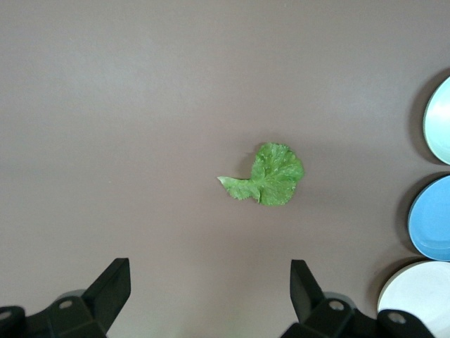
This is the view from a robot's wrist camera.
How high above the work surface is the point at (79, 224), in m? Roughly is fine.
It's 0.00 metres up.
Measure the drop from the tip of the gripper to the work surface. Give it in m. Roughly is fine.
The tips are 0.39 metres up.
